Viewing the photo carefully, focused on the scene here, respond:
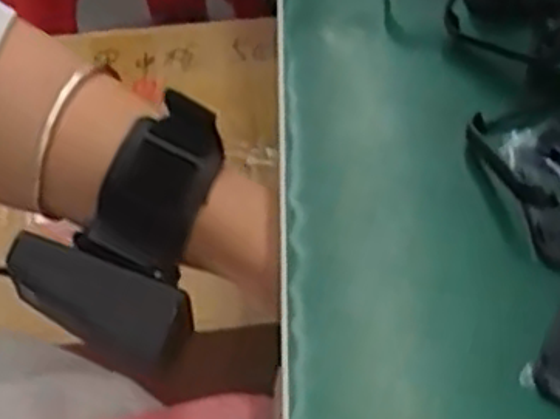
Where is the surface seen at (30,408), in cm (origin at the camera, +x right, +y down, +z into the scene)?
(-10.0, 8.0, 35.8)

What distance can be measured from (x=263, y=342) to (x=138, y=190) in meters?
0.30

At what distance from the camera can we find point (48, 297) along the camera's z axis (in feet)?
1.08

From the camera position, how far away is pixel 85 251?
33.2cm

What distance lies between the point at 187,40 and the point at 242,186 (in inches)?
20.89

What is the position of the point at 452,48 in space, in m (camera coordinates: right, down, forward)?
(0.054, -0.050, 0.290)

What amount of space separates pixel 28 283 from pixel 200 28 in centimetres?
52.1

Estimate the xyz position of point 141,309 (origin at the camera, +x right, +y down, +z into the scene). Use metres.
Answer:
(-0.049, 0.036, 0.320)

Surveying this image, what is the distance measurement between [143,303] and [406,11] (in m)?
0.13

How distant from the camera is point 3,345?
0.37 m

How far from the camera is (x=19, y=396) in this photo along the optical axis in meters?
0.36

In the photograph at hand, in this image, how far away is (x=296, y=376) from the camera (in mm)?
216

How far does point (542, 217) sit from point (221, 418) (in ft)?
0.65

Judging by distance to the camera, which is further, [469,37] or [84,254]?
[84,254]

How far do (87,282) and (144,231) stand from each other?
0.03m

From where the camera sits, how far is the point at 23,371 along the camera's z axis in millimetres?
367

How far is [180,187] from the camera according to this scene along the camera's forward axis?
32.0cm

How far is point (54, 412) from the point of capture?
36.1 cm

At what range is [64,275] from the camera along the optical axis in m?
0.33
